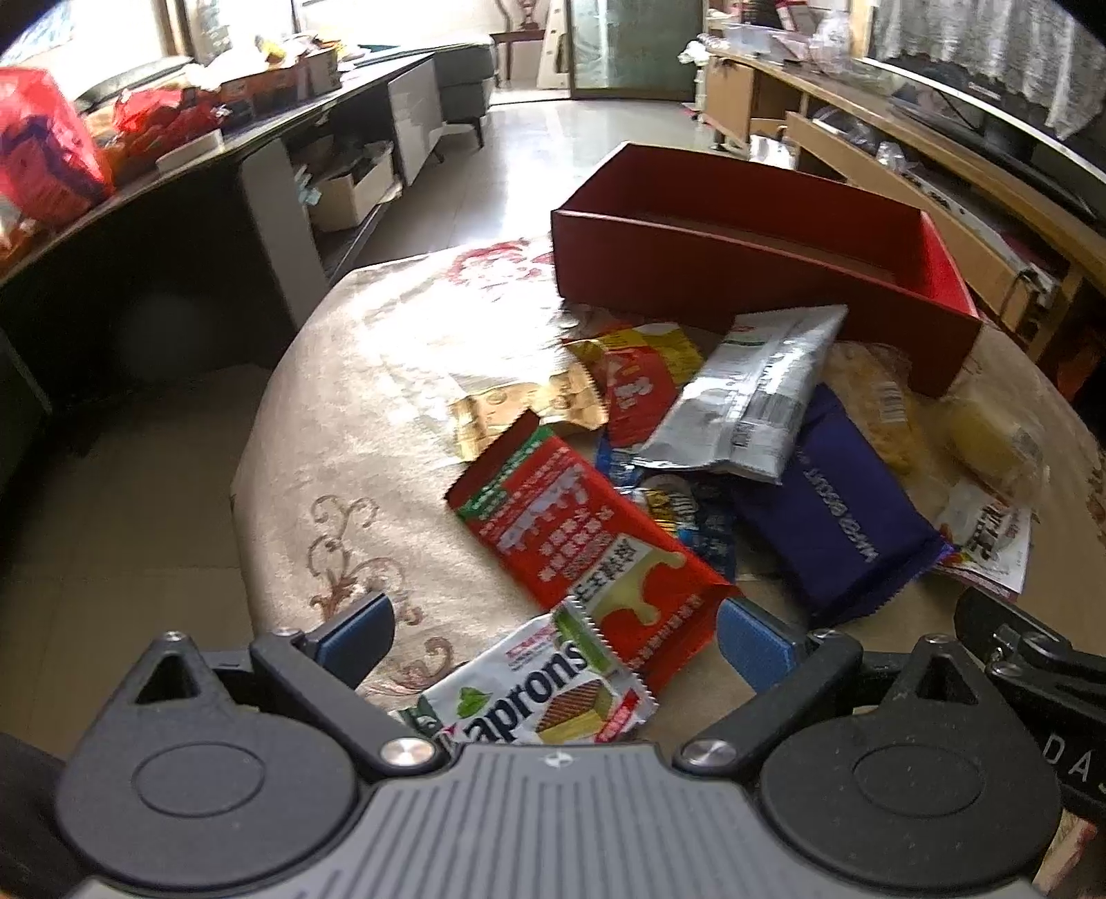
Q: An arm moving in from the image's left side grabs the first object it reaches horizontally. Which is it, the red-and-yellow packet at (x=531, y=497) or the silver snack packet at (x=735, y=420)?
A: the red-and-yellow packet
Q: To centre the silver snack packet at (x=735, y=420), which direction would be counterproductive to pan, right or left?
A: left
